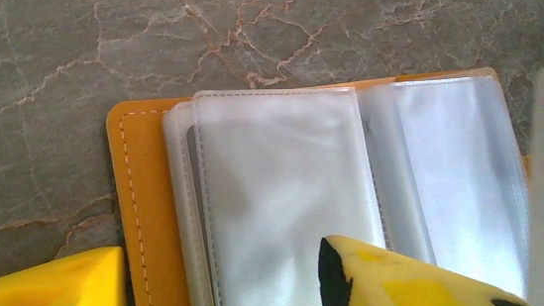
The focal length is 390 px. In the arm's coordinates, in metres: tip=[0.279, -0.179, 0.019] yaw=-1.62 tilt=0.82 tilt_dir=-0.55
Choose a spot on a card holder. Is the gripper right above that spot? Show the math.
Card holder: at (136, 213)
Going straight down, the gripper lands at: (225, 257)
Error right in the picture ≈ -0.021 m
Error up in the picture ≈ 0.010 m
Picture right, in the arm's axes = (cos(yaw), sin(yaw)) = (cos(-1.62), sin(-1.62)) = (-0.049, -0.999)
Picture up, in the arm's axes = (-sin(yaw), cos(yaw)) = (0.999, -0.049)
Move = error right × picture right + error up × picture up = -0.021 × (-0.049, -0.999) + 0.010 × (0.999, -0.049) = (0.011, 0.020) m
Goal = tip + move = (0.279, -0.179) + (0.011, 0.020) = (0.290, -0.159) m
Length of the move = √(0.011² + 0.020²) = 0.023 m
Lined up (within 0.02 m)? 0.023 ≥ 0.02, so no
